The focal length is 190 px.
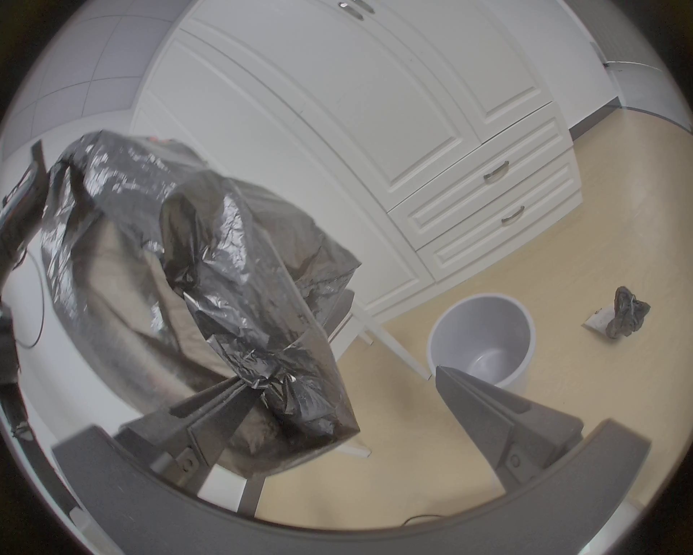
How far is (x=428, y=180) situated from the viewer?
53.8cm

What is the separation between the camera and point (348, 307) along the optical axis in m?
0.400

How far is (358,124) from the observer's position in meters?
0.473

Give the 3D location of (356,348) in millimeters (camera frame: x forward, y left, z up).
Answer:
(945, -52, -368)

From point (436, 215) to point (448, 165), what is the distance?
6.74 inches

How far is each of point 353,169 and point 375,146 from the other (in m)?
0.102

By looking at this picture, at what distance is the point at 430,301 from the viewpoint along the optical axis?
0.812m

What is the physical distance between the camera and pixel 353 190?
596 millimetres

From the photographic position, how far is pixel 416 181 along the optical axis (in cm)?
54.8

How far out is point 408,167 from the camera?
528 millimetres

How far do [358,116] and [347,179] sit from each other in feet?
0.668

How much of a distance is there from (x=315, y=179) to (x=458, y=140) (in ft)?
1.594

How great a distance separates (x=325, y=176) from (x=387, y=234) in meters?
0.299

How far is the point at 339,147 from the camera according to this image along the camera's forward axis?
1.709 ft

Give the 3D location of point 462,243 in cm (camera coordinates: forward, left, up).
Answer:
(63.8, -43.8, 13.2)

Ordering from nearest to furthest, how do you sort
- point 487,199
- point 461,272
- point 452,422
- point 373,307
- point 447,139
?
point 452,422
point 447,139
point 487,199
point 461,272
point 373,307

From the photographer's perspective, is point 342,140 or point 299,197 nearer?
point 342,140

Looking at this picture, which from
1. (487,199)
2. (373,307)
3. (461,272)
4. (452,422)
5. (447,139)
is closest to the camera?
(452,422)

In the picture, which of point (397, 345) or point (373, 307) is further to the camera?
point (373, 307)

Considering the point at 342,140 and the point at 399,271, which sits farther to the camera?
the point at 399,271

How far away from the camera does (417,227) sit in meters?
0.633

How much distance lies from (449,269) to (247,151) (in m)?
0.903

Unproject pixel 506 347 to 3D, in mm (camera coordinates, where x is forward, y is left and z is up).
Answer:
(398, -437, -189)
